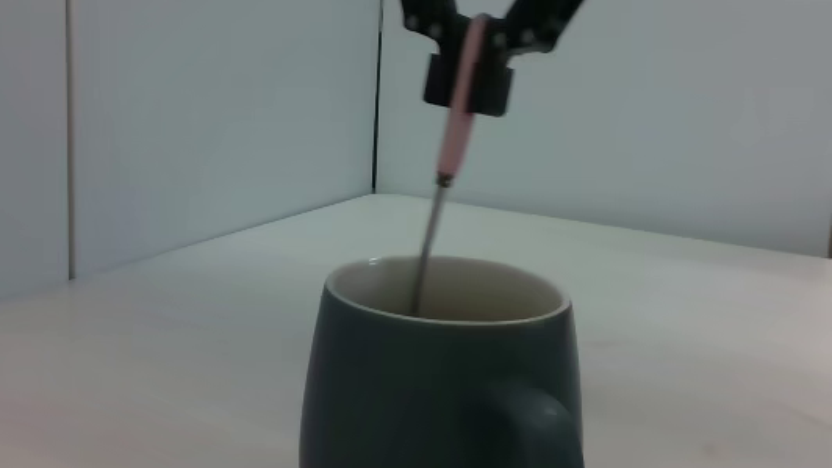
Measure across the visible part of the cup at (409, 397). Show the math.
Real size ≈ 8.4 cm
Opposite edges: (304, 397), (579, 397)
Size in the image = 579 - 304 = 275 px
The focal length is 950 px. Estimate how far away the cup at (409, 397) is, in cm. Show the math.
Depth = focal length · real size / size in the image = 950 · 8.4 / 275 = 29.0 cm
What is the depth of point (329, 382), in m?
0.29
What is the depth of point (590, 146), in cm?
86.6
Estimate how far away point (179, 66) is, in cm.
68.5
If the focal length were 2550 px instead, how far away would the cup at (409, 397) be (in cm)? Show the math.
Depth = focal length · real size / size in the image = 2550 · 8.4 / 275 = 77.9 cm
